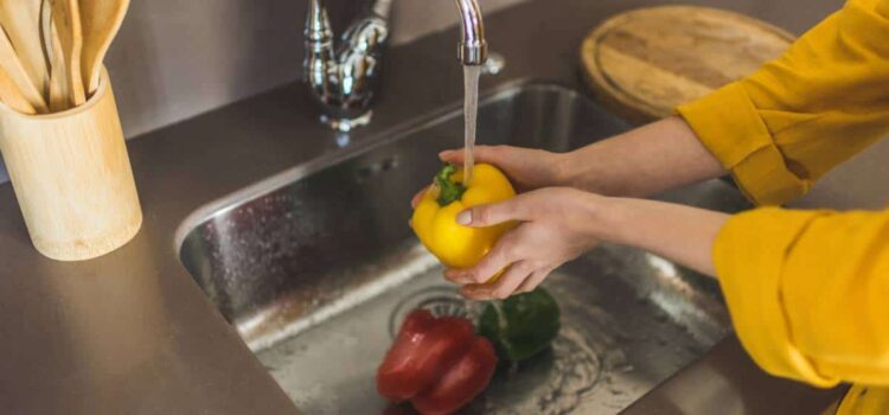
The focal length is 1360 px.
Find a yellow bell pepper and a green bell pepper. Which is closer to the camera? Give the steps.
Yellow bell pepper: pixel (453, 204), depth ~ 110.4 cm
Green bell pepper: pixel (520, 324), depth ~ 126.9 cm
Compare the depths: 110.4 < 126.9
Closer: yellow bell pepper
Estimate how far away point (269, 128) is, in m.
1.31
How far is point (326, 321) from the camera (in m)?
1.34
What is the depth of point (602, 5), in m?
1.53
